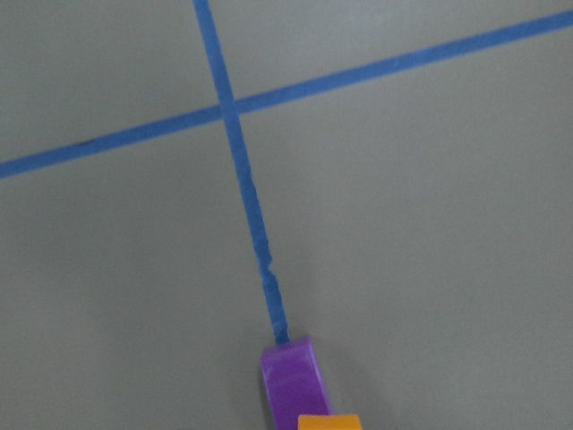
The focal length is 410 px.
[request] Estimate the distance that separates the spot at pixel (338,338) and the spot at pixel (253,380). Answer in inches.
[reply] 2.3 inches or so.
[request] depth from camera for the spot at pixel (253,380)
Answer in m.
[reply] It's about 0.256 metres away.
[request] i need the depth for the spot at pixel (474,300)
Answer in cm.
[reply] 25.2 centimetres from the camera.
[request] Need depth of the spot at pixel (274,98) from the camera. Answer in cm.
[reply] About 26.4 centimetres from the camera.
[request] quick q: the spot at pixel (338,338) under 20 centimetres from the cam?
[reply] no
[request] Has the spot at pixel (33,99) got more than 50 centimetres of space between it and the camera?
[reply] no
